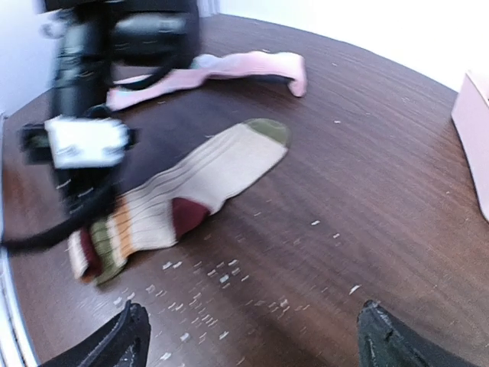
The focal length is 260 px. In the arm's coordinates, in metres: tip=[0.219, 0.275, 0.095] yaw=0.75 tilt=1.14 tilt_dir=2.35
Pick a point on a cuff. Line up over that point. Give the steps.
Cuff: pixel (97, 246)
Going straight down, the gripper lands at: (259, 343)
Error right in the image ≈ -0.145 m
Error up in the image ≈ 0.072 m
Image right, in the arm's axes = (cos(yaw), sin(yaw)) = (cos(0.75), sin(0.75)) = (0.732, 0.682)
Image up, in the arm's axes = (-sin(yaw), cos(yaw)) = (-0.682, 0.732)
Move = error right · image right + error up · image up = -0.145 · (0.732, 0.682) + 0.072 · (-0.682, 0.732) = (-0.155, -0.046) m
Goal = tip + move = (0.219, 0.275) + (-0.155, -0.046) = (0.064, 0.229) m
Length of the move = √((-0.155)² + (-0.046)²) = 0.162 m
Already lined up (within 0.02 m)? 0.162 ≥ 0.02, so no
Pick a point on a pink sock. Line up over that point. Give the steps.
Pink sock: pixel (222, 69)
Going straight down, the gripper lands at: (259, 343)
Error right in the image ≈ -0.043 m
Error up in the image ≈ 0.354 m
Image right, in the arm's axes = (cos(yaw), sin(yaw)) = (cos(0.75), sin(0.75)) = (0.732, 0.682)
Image up, in the arm's axes = (-sin(yaw), cos(yaw)) = (-0.682, 0.732)
Move = error right · image right + error up · image up = -0.043 · (0.732, 0.682) + 0.354 · (-0.682, 0.732) = (-0.273, 0.230) m
Goal = tip + move = (0.219, 0.275) + (-0.273, 0.230) = (-0.054, 0.505) m
Length of the move = √((-0.273)² + 0.230²) = 0.357 m
Already lined up (within 0.02 m)? 0.357 ≥ 0.02, so no
